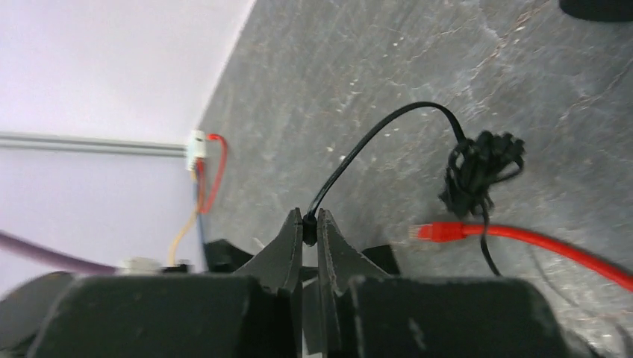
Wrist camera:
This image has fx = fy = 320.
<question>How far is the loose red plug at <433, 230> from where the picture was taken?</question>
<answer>Around 227 millimetres.</answer>
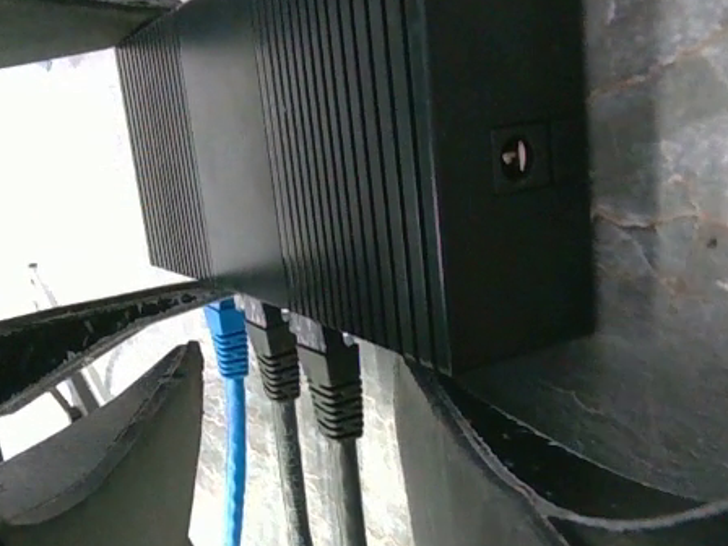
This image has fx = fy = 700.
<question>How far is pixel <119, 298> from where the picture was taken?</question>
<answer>Around 163 millimetres.</answer>
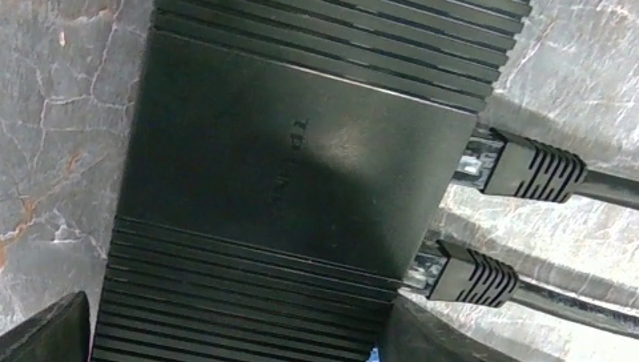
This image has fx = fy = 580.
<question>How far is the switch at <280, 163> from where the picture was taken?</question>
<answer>Around 115 millimetres.</answer>
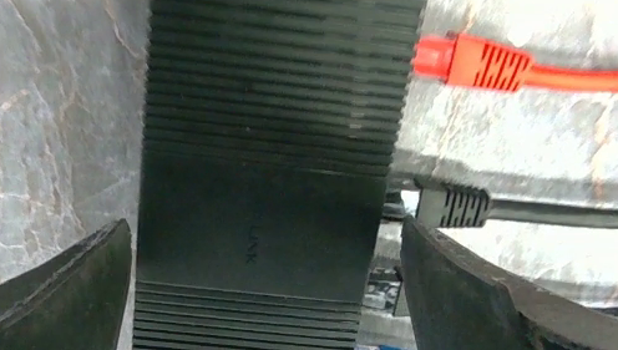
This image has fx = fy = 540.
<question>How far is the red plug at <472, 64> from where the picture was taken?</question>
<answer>Around 144 millimetres.</answer>
